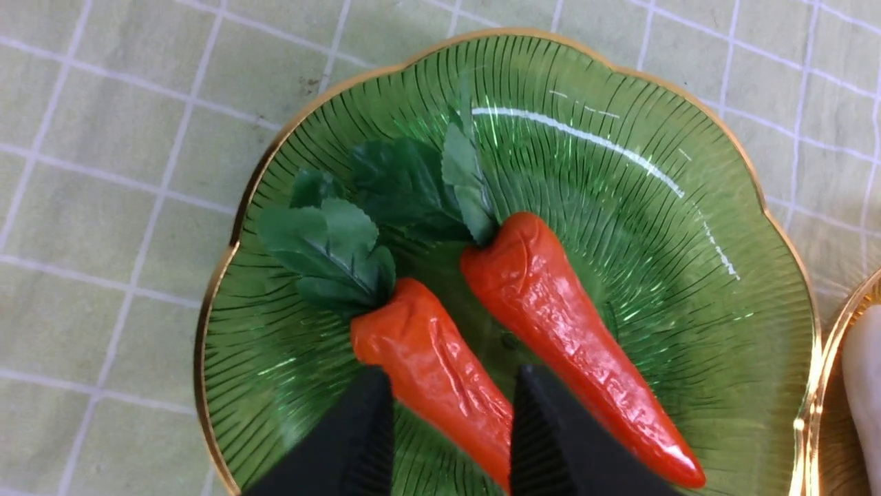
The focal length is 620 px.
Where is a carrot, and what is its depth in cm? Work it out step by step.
Pixel: (408, 342)
Edge pixels: (419, 416), (476, 359)
Span in pixels = √((476 − 419)² + (416 − 359)²) = 81 px
True span ≈ 3.0 cm
Depth = focal length × true span ÷ span in pixels = 620 × 3.0 ÷ 81 = 23.0 cm
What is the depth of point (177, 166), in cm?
24.8
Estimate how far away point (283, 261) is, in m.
0.225
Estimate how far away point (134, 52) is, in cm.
24.9
